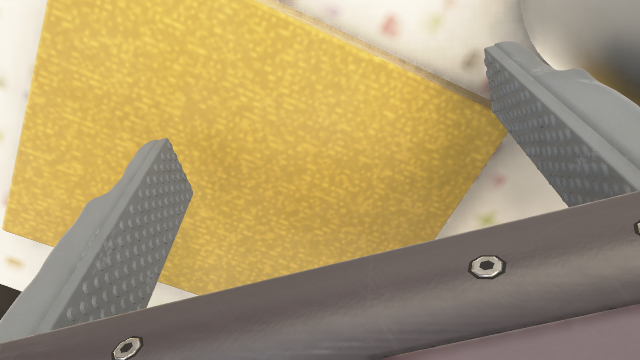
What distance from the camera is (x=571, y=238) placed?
0.222ft

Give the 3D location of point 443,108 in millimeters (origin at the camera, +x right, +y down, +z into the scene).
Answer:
(49, -28, 208)

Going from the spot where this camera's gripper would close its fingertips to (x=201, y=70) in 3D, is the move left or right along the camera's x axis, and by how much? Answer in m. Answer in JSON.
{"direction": "left", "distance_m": 0.048}

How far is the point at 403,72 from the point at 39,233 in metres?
0.17

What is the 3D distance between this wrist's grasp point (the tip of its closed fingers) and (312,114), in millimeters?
26

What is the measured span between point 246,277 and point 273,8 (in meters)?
0.12

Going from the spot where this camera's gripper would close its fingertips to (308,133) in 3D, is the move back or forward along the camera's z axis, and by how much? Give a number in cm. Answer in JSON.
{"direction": "forward", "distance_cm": 2.8}

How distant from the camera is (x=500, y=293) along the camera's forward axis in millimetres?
63

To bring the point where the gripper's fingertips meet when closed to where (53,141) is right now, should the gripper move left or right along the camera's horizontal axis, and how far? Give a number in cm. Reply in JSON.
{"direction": "left", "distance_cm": 11.1}

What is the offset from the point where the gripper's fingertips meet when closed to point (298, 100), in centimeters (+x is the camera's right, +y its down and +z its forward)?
(-1.1, -1.2, 2.1)

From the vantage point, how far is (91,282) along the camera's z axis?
12.1cm

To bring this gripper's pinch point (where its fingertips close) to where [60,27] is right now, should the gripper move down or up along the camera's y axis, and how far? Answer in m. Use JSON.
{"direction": "up", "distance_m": 0.036}

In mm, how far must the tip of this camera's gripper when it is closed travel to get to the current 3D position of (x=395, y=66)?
38

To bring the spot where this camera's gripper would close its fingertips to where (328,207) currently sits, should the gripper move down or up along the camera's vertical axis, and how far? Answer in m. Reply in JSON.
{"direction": "down", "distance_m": 0.031}

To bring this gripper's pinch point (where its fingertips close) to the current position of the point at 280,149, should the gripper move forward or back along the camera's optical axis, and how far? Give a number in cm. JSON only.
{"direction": "forward", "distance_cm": 3.2}

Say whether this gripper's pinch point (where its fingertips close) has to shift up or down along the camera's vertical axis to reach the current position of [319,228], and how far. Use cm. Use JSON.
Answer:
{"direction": "down", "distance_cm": 4.1}

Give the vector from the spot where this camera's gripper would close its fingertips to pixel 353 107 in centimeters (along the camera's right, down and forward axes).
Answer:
(1.0, -0.9, 2.3)

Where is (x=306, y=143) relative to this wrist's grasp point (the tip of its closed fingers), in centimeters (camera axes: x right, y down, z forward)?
(-0.9, 0.4, 3.0)

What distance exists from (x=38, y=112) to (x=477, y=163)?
178 millimetres

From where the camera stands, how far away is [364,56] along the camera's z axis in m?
0.20
